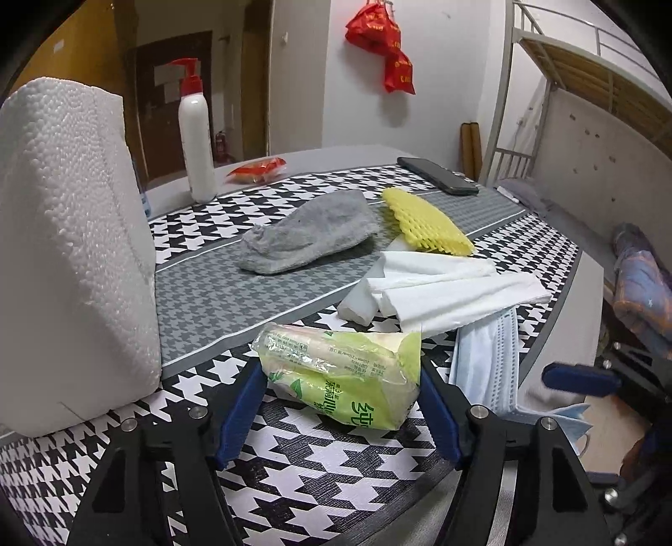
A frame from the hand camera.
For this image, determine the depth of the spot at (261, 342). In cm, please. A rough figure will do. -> Approximately 11 cm.
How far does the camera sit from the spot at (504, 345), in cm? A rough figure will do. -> Approximately 11 cm.
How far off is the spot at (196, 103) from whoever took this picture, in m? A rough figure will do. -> Approximately 0.21 m.
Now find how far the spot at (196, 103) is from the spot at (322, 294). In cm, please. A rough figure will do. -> Approximately 27 cm.
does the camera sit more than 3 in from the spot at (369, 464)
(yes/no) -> Yes.
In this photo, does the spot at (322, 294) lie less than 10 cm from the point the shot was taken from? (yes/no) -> No.
